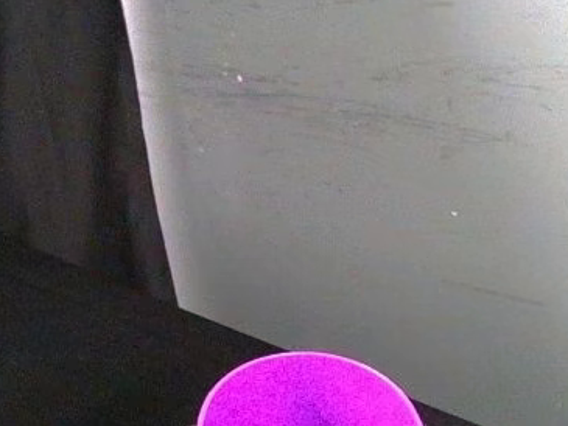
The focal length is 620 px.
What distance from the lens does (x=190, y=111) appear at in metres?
0.945

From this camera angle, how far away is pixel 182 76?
3.060ft

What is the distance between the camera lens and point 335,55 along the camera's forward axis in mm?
765

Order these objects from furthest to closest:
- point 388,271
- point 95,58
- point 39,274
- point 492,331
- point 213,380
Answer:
point 95,58, point 388,271, point 492,331, point 39,274, point 213,380

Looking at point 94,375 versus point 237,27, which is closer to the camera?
point 94,375

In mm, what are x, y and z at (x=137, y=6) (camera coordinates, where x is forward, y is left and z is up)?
(946, 227, 320)

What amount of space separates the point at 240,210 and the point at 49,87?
0.335 metres

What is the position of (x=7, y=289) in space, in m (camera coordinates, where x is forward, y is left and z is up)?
(0.671, 0.309, -0.086)

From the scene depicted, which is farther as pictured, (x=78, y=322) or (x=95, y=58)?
(x=95, y=58)

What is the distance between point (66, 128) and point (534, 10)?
650 mm

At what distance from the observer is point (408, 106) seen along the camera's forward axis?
28.56 inches

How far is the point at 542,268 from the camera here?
27.13 inches

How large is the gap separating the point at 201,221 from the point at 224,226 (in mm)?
52

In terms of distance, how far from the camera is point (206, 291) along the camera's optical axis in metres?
1.057

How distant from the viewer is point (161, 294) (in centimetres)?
96.3

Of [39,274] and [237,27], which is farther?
[237,27]

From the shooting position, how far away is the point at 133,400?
0.485 meters

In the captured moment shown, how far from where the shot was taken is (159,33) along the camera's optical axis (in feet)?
3.071

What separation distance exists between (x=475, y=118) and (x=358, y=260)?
253 millimetres

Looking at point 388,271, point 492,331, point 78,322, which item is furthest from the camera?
point 388,271

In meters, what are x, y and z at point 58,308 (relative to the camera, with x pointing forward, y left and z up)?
(0.626, 0.234, -0.099)

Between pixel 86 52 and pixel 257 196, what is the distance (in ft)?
1.061

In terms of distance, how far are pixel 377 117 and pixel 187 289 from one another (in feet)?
1.666
